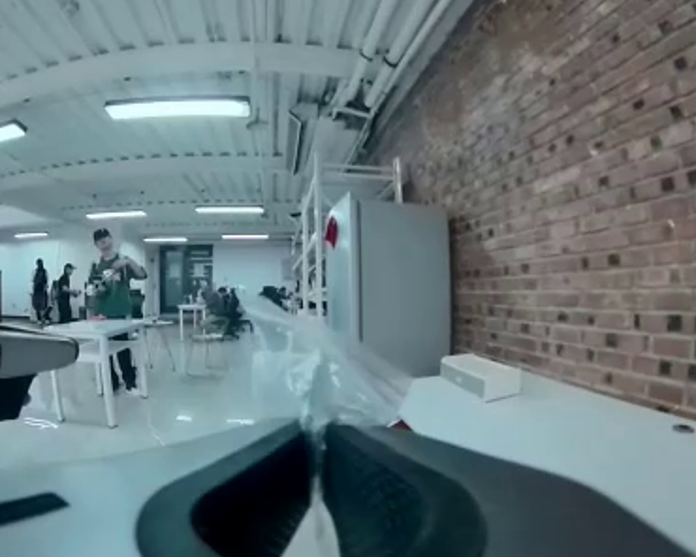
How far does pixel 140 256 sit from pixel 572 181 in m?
5.257

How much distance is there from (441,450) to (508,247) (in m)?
1.248

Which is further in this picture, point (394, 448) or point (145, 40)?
point (145, 40)

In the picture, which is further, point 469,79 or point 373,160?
point 373,160

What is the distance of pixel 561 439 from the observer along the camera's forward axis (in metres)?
0.515

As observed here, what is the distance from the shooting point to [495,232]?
47.29 inches

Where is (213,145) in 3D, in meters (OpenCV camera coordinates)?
(-1.693, -1.706, 3.185)

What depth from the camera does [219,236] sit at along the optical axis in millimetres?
4240

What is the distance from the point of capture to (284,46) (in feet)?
5.807

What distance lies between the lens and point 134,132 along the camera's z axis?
8.449 feet

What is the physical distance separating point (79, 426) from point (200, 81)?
10.090ft

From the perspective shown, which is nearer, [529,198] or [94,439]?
[529,198]

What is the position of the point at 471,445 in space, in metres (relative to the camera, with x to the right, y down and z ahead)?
(0.274, 0.362, 0.550)

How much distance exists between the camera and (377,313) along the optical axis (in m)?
1.302

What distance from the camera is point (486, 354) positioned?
1.254 metres

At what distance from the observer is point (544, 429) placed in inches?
22.32

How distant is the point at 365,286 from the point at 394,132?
158.1 centimetres

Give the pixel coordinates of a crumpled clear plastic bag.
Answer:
(315,358)
